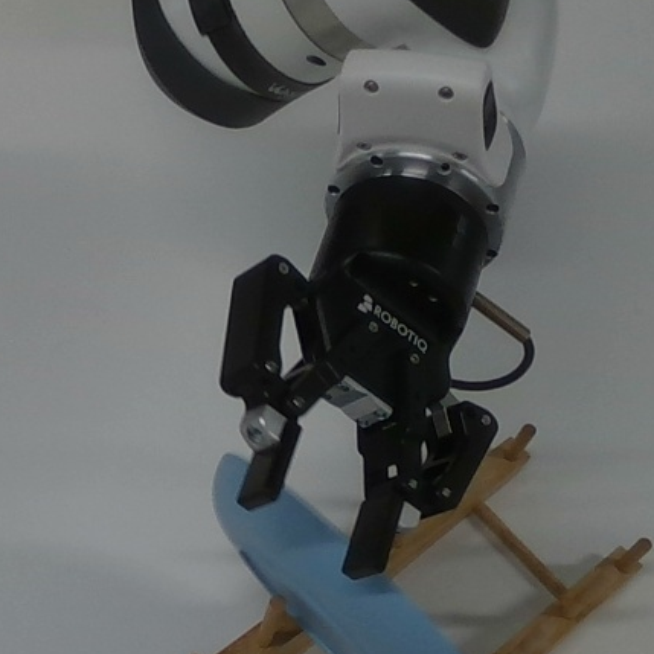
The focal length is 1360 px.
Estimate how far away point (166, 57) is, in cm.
69.5
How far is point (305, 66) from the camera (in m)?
0.67
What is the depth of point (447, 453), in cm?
60.6
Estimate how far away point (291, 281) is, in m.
0.59
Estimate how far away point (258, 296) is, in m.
0.57
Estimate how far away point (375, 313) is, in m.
0.59
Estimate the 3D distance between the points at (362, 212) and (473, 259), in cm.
5.5
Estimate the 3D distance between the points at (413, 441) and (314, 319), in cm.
6.8
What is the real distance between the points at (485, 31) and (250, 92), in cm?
12.1
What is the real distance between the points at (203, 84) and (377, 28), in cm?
10.0
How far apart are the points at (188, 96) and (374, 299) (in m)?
0.17
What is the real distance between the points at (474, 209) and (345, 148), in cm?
6.7
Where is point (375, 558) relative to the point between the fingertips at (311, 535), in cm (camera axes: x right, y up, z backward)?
2.7, -1.0, -0.1
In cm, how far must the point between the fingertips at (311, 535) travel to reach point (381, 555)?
3.1
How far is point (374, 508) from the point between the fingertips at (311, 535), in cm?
3.9
